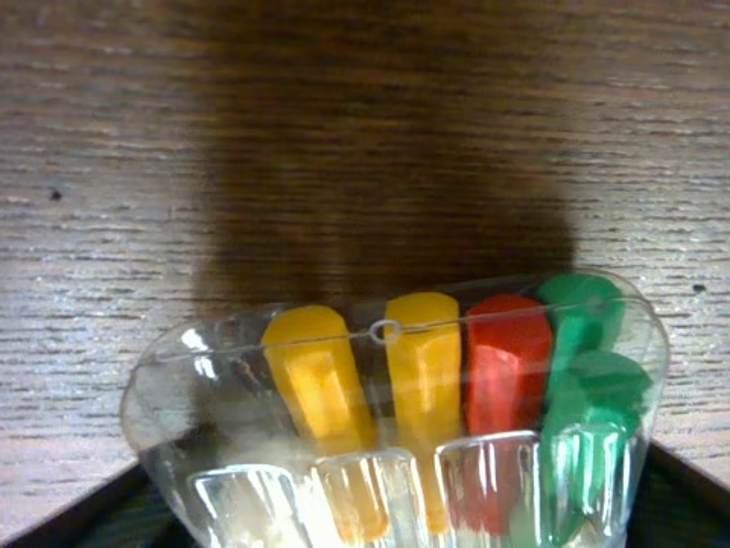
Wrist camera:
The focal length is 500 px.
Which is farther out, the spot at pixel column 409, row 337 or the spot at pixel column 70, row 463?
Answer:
The spot at pixel column 70, row 463.
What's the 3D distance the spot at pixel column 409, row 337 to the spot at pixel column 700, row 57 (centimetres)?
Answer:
5.1 cm.
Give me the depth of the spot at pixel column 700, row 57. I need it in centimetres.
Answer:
5.7 cm.
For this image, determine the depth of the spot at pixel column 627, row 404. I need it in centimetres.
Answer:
6.1 cm.
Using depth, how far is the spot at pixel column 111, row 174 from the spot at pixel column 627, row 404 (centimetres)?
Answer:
7.4 cm.
